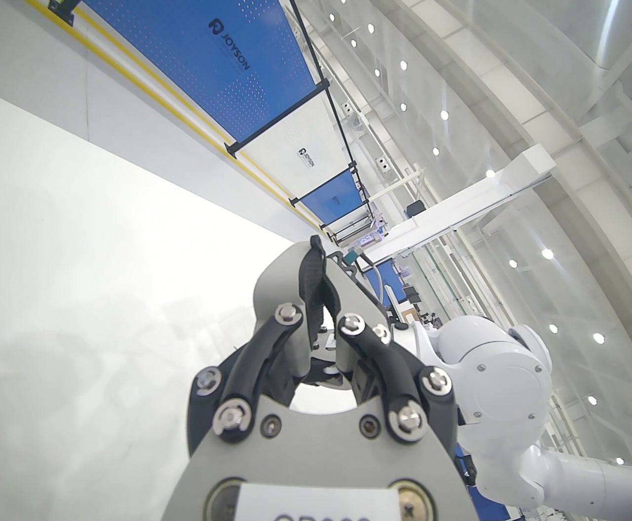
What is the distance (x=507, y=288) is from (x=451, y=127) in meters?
3.488

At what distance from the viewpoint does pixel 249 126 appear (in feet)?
7.136

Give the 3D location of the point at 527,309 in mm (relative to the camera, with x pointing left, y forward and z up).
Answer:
(-4247, 4681, -1006)

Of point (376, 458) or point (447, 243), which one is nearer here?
point (376, 458)

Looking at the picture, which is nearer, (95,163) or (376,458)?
(376,458)

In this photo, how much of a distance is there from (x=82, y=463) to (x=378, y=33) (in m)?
6.762

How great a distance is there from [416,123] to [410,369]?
6247 millimetres

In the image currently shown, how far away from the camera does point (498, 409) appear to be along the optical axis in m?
0.188

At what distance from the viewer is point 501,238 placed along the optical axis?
4.682 m

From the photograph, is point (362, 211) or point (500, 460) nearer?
point (500, 460)

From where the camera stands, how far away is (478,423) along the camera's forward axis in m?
0.197

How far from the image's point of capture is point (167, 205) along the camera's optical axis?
1.031 feet

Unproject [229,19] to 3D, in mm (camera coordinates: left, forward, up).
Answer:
(574, 1356, 1491)

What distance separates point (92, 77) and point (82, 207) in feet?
4.731

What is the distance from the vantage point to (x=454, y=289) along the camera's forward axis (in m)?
5.549

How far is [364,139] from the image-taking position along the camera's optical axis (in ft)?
18.273

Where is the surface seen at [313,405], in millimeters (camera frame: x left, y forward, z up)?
(14, 426, -266)

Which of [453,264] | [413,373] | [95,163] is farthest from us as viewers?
[453,264]

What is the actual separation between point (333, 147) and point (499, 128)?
9.255 feet

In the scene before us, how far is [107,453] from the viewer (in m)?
0.150

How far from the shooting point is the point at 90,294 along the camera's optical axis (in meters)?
0.187

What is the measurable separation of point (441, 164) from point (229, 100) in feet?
15.206

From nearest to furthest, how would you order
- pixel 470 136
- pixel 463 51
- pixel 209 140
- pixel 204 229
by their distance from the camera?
pixel 204 229 → pixel 209 140 → pixel 463 51 → pixel 470 136
